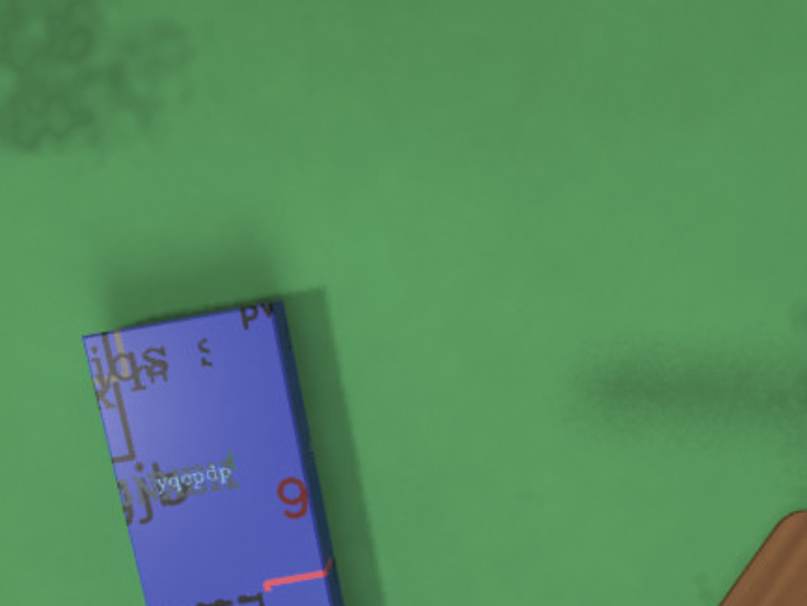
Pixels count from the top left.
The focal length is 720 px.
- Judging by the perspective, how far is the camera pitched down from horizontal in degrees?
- 88 degrees.
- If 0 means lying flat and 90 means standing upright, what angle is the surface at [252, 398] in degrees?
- 0 degrees.
